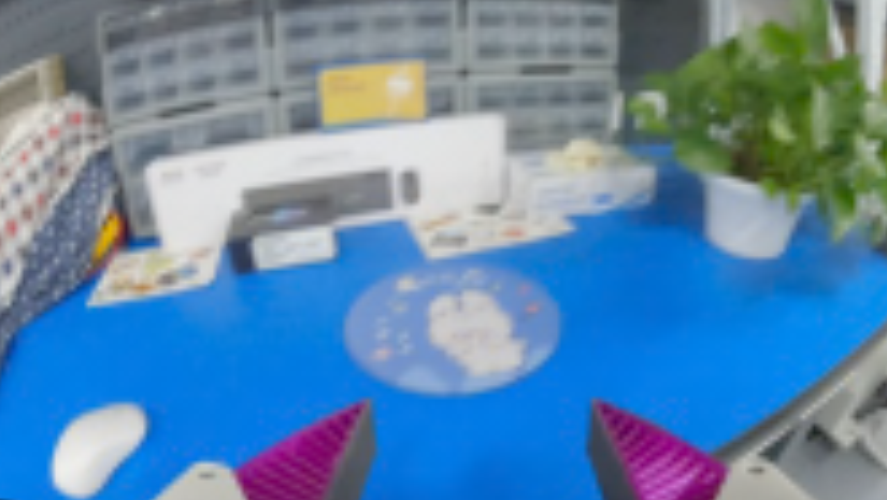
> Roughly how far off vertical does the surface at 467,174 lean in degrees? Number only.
2
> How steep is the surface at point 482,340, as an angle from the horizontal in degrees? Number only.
1
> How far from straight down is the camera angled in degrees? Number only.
62
